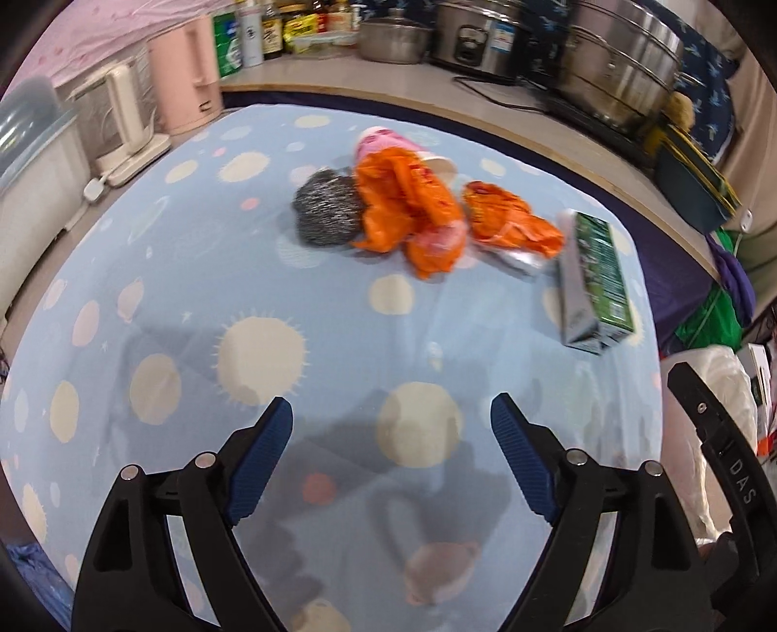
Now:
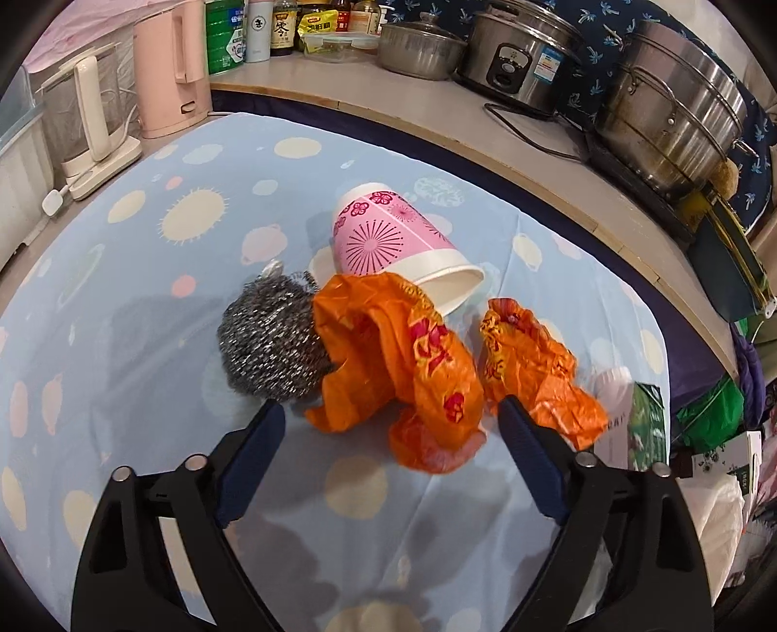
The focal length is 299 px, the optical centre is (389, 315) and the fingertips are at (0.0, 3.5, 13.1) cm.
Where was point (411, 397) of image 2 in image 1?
[417, 207]
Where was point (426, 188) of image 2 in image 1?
[413, 136]
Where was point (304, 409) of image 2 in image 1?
[351, 244]
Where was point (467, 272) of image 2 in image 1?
[444, 161]
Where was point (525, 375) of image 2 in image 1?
[495, 213]
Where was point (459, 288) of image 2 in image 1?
[439, 168]
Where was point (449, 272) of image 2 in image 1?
[432, 158]
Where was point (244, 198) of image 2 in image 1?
[281, 153]
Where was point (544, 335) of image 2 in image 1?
[505, 193]
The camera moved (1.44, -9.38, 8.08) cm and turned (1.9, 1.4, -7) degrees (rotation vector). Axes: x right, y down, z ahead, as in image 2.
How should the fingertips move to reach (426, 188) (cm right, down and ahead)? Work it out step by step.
Match in image 1: (413, 136)
Lens distortion: too large to triangulate
Depth by eye ≈ 26.6 cm
Right of the camera ≈ 3.5 cm
Down from the camera ≈ -12.1 cm
Offset = (right, down, depth) - fingertips = (3.5, -12.1, 26.6) - (0.0, 3.5, 13.1) = (3.5, -15.6, 13.5) cm
Between the fingers? no
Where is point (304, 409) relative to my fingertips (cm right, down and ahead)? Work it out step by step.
Match in image 1: (351, 244)
Lens distortion: small
Corrected for the turn = (351, 244) rotated by (-1.9, -1.4, 7) degrees = (352, 250)
Parallax in y = 250 - 409 = -159 px
Pixels from centre = 250 - 315 = -65 px
Depth = (focal length · move down - pixels from centre · move ahead) / parallax = (299 · (-9.38) - (-65) · 8.08) / (-159) = (-2804.62 - (-525.2)) / (-159) = -2279.42 / (-159) = 14.3 cm
Right of the camera ≈ -4.3 cm
Down from the camera ≈ 4.8 cm
Offset = (right, down, depth) - fingertips = (-4.3, 4.8, 14.3) - (0.0, 3.5, 13.1) = (-4.3, 1.3, 1.2) cm
Between the fingers? maybe
